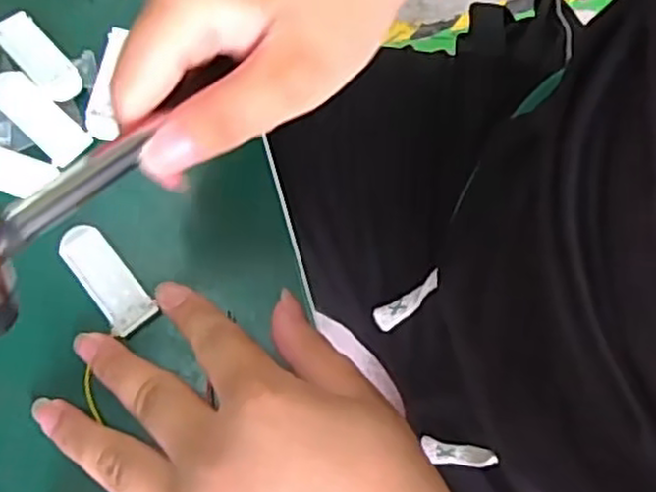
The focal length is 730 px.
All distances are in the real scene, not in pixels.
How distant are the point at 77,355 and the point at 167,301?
4.5 cm

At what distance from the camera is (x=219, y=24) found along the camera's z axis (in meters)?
0.25

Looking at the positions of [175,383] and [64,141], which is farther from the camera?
[64,141]

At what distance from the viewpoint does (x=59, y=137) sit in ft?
1.14

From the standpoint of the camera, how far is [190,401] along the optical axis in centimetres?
28.0

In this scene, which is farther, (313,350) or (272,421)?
(313,350)

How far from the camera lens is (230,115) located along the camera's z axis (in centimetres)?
26.3

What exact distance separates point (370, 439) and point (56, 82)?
0.762 feet

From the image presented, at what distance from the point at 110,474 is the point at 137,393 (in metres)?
0.03

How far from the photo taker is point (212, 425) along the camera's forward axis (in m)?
0.26

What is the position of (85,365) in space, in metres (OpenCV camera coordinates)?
(-0.106, 0.052, 0.317)

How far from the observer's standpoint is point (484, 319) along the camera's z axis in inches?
16.26

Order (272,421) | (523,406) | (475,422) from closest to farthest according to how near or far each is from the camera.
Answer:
(272,421)
(523,406)
(475,422)

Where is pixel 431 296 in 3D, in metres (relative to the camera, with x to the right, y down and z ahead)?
(0.067, 0.033, 0.476)

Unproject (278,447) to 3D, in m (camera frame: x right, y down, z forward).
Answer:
(-0.017, 0.068, 0.248)

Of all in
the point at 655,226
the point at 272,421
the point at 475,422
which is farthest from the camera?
the point at 475,422

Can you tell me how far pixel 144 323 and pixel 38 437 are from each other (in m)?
0.06

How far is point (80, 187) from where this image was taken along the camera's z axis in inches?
9.96

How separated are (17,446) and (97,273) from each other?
0.08 meters

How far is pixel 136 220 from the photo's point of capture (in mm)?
339

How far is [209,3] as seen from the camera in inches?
9.82

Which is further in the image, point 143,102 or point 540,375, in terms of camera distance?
point 540,375

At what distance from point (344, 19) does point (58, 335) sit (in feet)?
0.60
